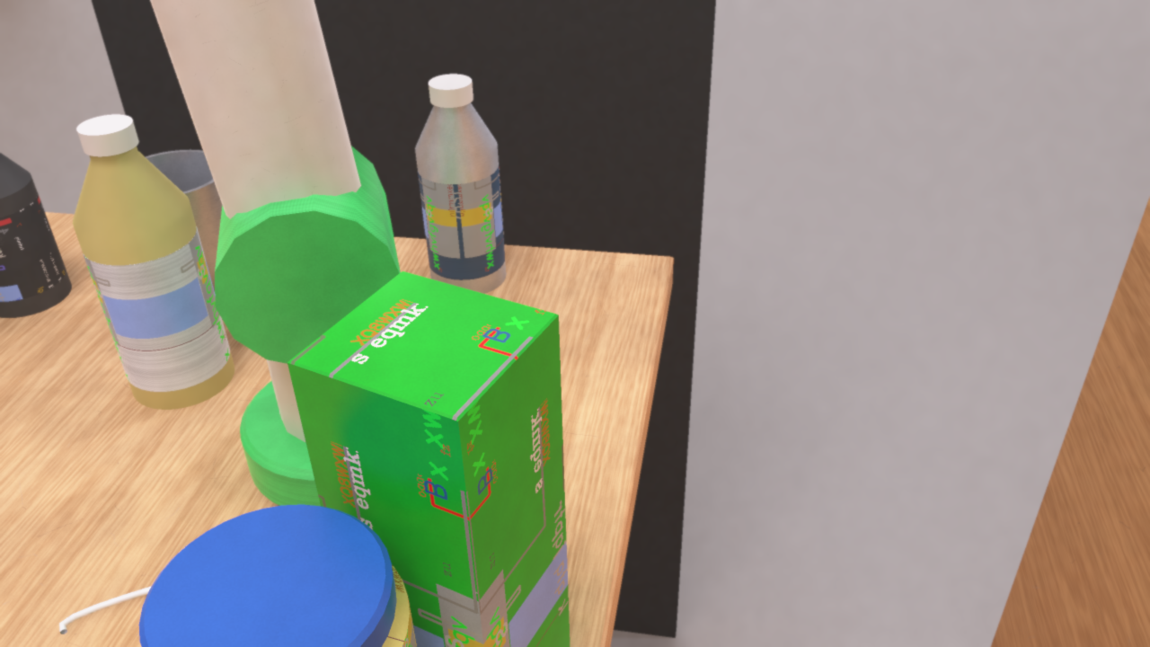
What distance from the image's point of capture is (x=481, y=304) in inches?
14.03

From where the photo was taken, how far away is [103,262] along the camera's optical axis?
1.874 ft

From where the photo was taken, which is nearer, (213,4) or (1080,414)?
(213,4)

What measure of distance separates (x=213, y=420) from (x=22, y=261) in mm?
219

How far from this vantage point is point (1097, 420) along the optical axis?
76.1cm

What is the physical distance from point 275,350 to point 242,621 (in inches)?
8.15

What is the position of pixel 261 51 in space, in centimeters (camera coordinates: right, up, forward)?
(-13.7, 11.9, 42.2)

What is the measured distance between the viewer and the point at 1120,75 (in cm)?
348.7

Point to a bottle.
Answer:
(149, 271)

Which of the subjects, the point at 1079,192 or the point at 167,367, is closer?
the point at 167,367

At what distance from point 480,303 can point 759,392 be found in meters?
1.732

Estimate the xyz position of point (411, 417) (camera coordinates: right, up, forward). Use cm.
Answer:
(-5.3, -3.0, 31.3)

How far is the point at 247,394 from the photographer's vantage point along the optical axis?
644mm

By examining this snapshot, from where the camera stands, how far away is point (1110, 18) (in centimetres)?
402.9

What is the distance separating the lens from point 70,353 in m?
0.687

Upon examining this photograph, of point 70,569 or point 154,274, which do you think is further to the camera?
point 154,274

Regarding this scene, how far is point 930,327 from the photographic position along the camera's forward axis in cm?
221.2

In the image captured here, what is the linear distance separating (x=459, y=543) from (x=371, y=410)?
5.7 cm
